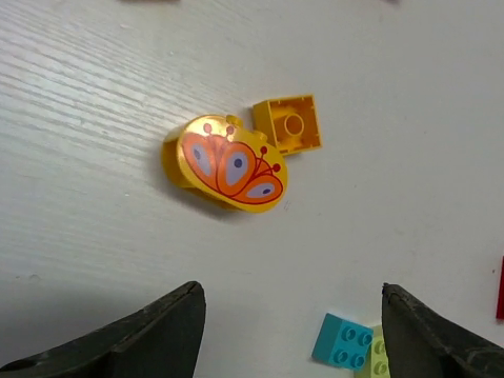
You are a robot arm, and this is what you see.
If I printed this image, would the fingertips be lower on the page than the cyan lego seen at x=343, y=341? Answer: No.
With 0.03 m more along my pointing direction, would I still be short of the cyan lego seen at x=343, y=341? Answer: yes
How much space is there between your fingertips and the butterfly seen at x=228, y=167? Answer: The butterfly seen at x=228, y=167 is 0.089 m away.
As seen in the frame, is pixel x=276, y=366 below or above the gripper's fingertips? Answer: In the frame, pixel x=276, y=366 is below the gripper's fingertips.
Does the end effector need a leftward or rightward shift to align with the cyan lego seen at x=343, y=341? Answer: Right, I think.
